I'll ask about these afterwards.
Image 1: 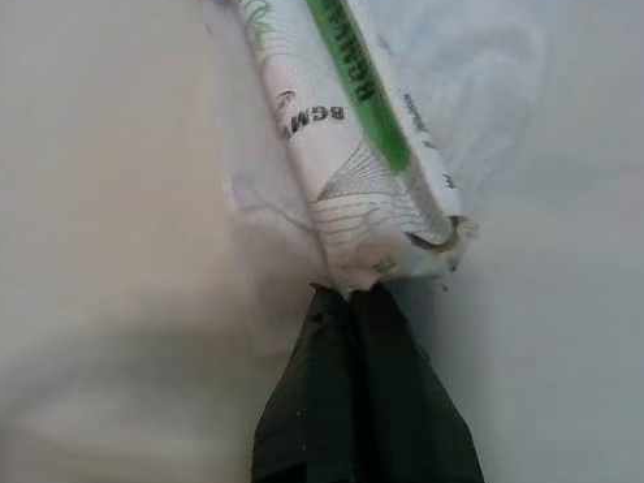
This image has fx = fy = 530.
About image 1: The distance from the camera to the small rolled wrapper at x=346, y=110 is 106 mm.
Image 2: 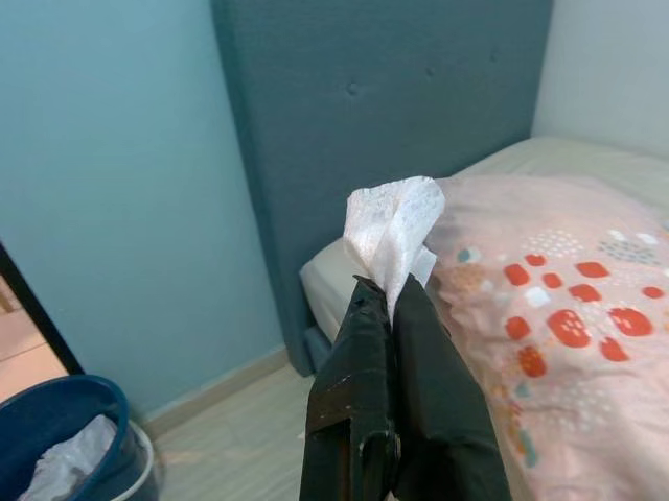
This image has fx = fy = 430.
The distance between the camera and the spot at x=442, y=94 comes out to 942 mm.
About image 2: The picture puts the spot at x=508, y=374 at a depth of 465 mm.
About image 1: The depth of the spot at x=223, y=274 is 104 mm.
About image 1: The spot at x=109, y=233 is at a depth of 110 mm.
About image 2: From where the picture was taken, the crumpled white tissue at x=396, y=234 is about 97 mm away.
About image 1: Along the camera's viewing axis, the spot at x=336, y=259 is 94 mm out.
